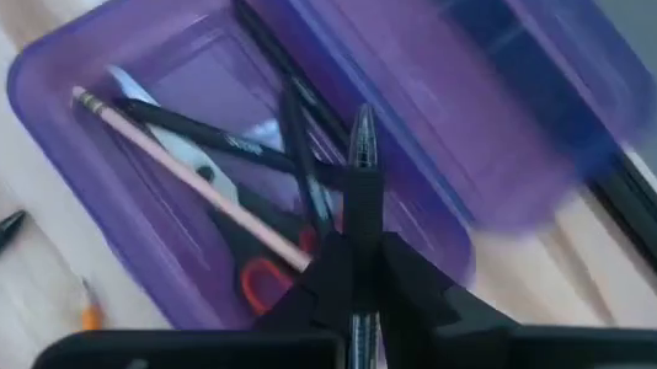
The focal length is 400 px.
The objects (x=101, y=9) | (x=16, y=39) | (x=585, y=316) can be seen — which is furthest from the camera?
(x=585, y=316)

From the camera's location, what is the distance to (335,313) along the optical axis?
6.3 cm

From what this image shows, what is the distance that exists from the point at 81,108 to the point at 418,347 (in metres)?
0.208

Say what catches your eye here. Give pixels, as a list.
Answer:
- dark pen (362,158)
- barrel (361,347)

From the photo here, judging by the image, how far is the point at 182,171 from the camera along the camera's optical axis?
20.6 cm

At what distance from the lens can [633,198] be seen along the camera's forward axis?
24.4 centimetres

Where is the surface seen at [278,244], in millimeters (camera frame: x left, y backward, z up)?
(26, -203, -30)

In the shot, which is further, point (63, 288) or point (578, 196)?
point (578, 196)

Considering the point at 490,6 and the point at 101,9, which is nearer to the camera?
the point at 101,9

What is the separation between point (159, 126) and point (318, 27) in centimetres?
9.9

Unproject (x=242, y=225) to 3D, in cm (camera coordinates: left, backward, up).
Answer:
(4.5, -20.8, -2.1)

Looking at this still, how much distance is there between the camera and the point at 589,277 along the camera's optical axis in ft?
0.814

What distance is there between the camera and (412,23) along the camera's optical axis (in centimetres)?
24.4

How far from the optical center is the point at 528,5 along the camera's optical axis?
0.252 meters

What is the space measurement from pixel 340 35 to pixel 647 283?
244 mm

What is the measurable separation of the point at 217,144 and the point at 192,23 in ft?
0.242

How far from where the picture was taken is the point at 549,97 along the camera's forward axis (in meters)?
0.247

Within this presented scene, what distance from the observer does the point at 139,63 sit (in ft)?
0.716
